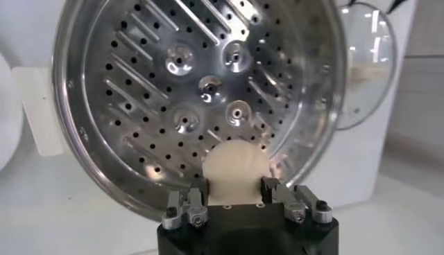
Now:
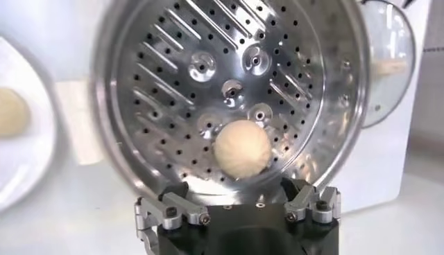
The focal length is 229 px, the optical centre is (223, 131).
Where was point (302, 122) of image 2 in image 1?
[280, 122]
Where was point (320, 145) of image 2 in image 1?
[297, 145]
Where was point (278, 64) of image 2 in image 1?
[258, 62]
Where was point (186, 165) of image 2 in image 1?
[160, 160]
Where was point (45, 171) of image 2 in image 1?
[11, 159]
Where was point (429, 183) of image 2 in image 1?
[400, 185]
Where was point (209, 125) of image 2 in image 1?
[184, 120]
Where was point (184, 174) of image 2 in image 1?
[157, 169]
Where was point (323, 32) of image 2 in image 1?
[305, 32]
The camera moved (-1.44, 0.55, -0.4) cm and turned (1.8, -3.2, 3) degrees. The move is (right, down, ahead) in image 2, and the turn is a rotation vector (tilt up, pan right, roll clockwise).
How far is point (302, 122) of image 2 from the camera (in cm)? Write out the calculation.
Match in image 1: (280, 122)
Lens distortion: small
Without the rotation = (280, 122) rotated by (-1.8, 3.2, -3) degrees = (293, 126)
Parallax in x = 293 - 302 = -9 px, too small to triangulate
Depth by eye ≈ 34.2 cm
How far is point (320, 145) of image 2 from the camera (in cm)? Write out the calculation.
Match in image 1: (297, 145)
Lens distortion: small
Without the rotation = (297, 145) rotated by (-1.8, 3.2, -3) degrees = (312, 148)
Parallax in x = 312 - 320 = -8 px, too small to triangulate
Depth by eye ≈ 32.3 cm
